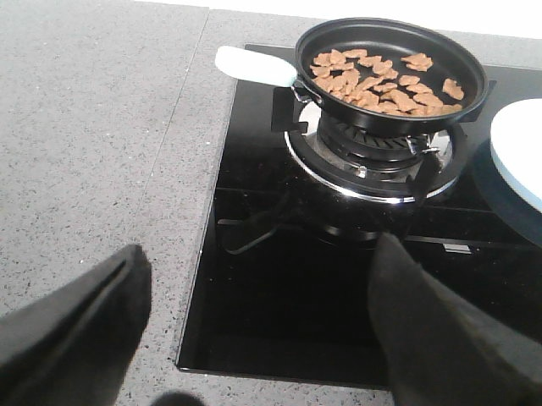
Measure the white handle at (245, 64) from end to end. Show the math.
True span ≈ 6.3 cm
Endpoints: (215, 58), (296, 76)
Span in pixels = √((296 - 215)² + (76 - 58)²) = 83 px
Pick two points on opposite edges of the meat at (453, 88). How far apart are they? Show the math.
True span ≈ 2.0 cm
Endpoints: (443, 83), (463, 94)
Span in pixels = √((463 - 443)² + (94 - 83)²) = 23 px
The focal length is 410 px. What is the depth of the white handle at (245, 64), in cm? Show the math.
Depth = focal length × true span / span in pixels = 410 × 6.3 / 83 = 31.1 cm
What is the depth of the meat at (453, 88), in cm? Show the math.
Depth = focal length × true span / span in pixels = 410 × 2.0 / 23 = 35.7 cm
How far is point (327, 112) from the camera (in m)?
0.34
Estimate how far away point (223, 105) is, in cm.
46.1
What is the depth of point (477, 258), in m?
0.33
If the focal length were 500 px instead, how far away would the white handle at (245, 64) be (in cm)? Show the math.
Depth = focal length × true span / span in pixels = 500 × 6.3 / 83 = 38.0 cm
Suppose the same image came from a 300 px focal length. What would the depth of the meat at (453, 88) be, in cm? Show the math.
Depth = focal length × true span / span in pixels = 300 × 2.0 / 23 = 26.1 cm
